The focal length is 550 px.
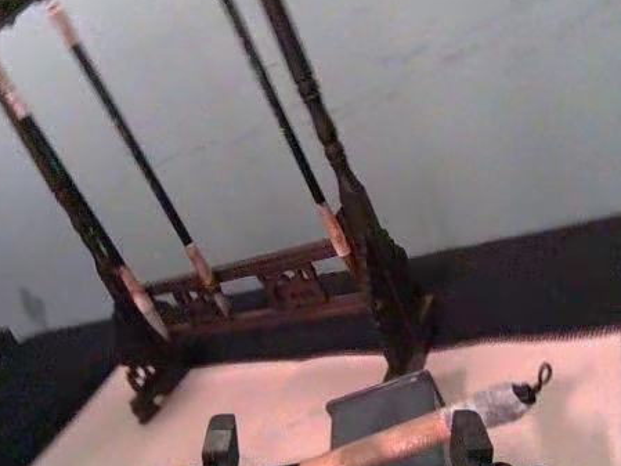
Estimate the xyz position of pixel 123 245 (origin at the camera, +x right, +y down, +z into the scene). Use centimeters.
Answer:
(-24.6, 1.7, 72.0)

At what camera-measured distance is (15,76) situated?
64.7 centimetres

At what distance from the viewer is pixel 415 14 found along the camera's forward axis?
0.436 metres

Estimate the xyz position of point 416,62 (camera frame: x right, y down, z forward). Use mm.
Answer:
(88, -140, 454)

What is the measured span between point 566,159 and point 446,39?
13.8 centimetres

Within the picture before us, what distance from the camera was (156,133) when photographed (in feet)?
1.980

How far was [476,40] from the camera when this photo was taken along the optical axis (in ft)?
1.403

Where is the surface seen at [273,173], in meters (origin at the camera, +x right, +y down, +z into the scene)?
(-0.038, -0.061, 0.567)

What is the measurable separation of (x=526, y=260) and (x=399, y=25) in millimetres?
217

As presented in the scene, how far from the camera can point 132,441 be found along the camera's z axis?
0.462 m

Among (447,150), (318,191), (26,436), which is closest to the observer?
(318,191)

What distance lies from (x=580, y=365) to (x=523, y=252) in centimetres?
16.1

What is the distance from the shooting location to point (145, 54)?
1.829 ft

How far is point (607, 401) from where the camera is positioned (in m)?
0.279

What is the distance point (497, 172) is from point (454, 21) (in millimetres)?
130

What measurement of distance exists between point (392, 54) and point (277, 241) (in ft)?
0.793

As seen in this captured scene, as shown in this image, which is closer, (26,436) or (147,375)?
(147,375)

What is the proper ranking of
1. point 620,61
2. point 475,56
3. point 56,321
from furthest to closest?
point 56,321 > point 475,56 > point 620,61

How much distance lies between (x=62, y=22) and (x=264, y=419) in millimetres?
307

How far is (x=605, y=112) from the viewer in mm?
414

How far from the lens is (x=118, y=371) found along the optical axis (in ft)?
1.948

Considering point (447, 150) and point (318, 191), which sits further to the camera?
point (447, 150)

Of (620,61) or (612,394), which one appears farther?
(620,61)
